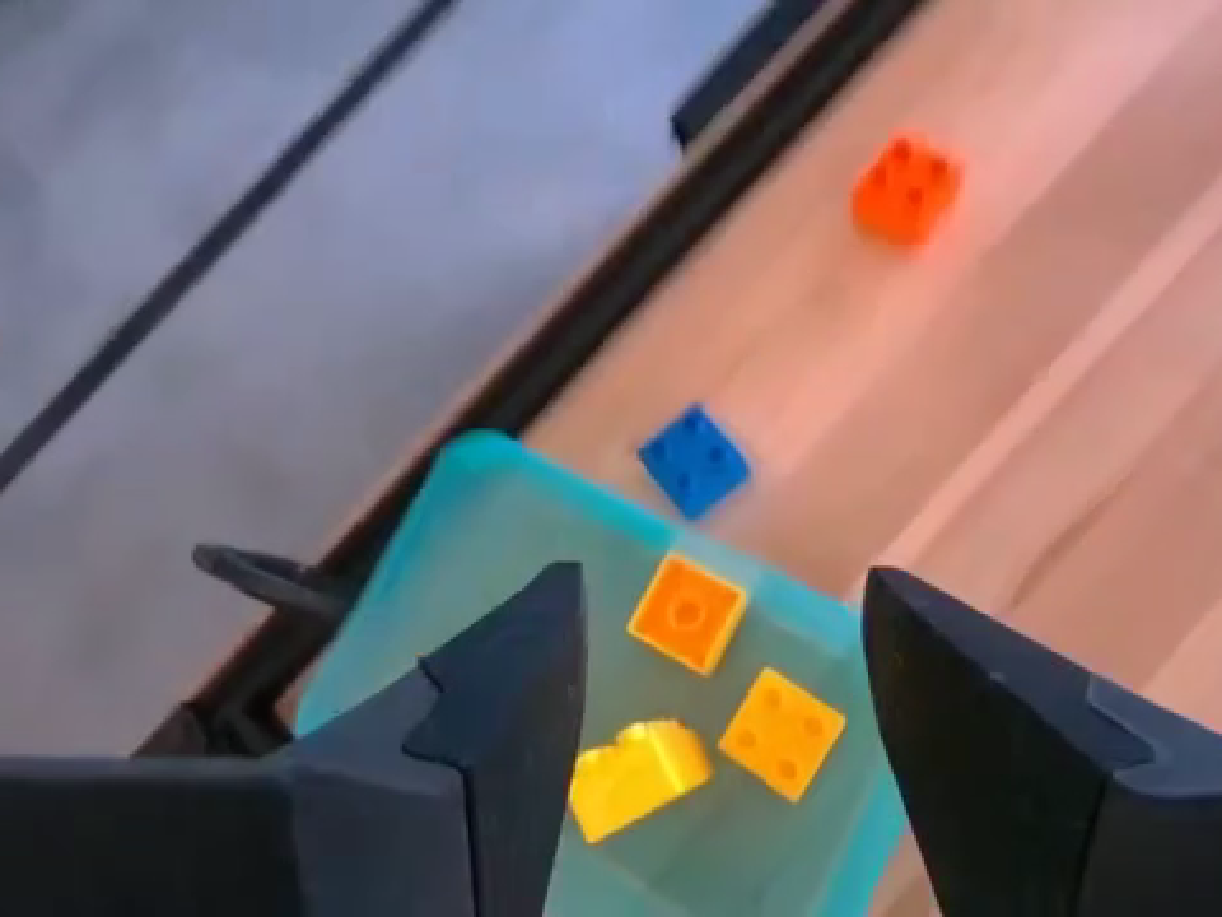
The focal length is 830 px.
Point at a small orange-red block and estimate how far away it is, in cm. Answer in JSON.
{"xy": [907, 192], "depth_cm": 32.9}
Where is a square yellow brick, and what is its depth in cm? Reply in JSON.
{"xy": [782, 729], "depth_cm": 27.8}
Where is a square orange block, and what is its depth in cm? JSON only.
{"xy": [691, 607], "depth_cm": 29.5}
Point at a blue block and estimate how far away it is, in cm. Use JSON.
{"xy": [691, 459], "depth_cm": 31.5}
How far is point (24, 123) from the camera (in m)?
1.726
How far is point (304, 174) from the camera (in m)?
1.489
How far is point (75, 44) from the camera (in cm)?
176.7
